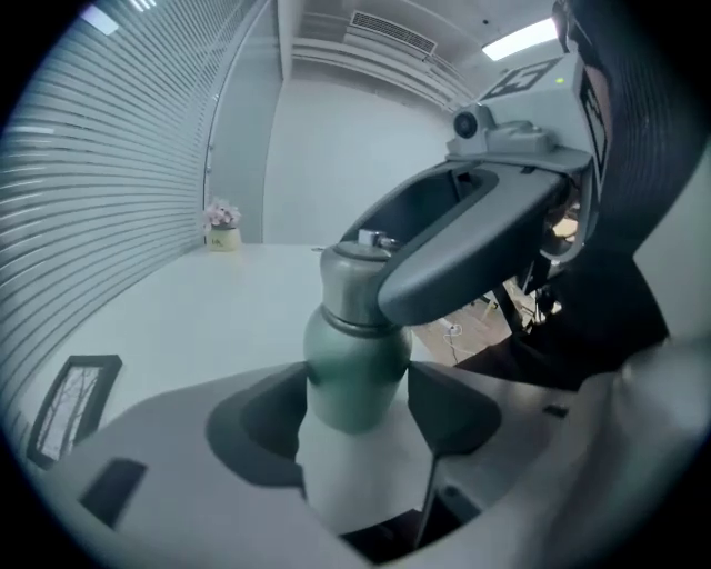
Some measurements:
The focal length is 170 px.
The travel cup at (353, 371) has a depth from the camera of 0.07 meters.
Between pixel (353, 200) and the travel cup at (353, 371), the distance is 1.93 meters.
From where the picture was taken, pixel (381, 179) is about 1.78 meters away.
